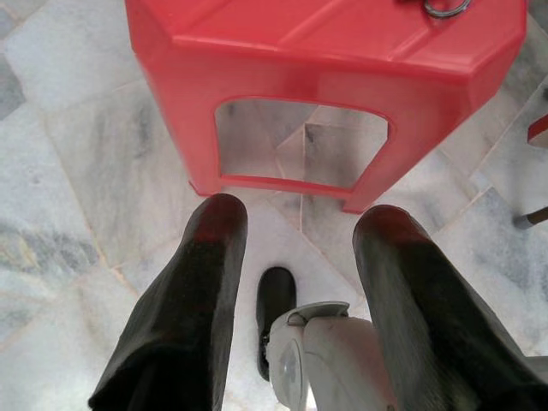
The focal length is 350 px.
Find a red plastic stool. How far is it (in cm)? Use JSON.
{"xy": [387, 60], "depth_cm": 22.6}
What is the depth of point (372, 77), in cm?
22.8
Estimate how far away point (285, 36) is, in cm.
22.5
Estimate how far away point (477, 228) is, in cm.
67.4
